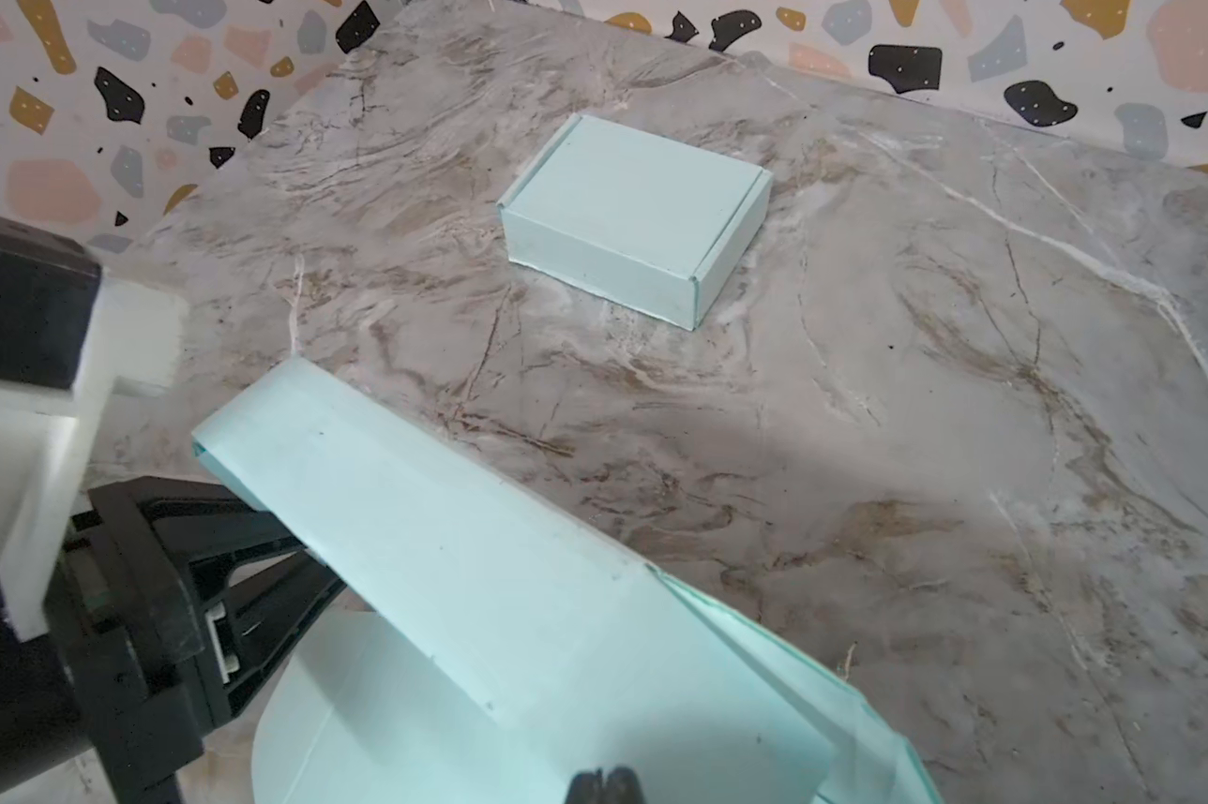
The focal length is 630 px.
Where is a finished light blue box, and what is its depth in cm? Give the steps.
Pixel: (628, 211)
Edge pixels: (598, 296), (659, 137)
Apparent size = √((659 - 598)² + (296 - 137)²) = 170 px
Actual size ≈ 11.3 cm
Depth = focal length × actual size / apparent size = 630 × 11.3 / 170 = 41.9 cm
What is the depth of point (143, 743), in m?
0.162
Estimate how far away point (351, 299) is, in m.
0.461
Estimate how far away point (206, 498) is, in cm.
20.9
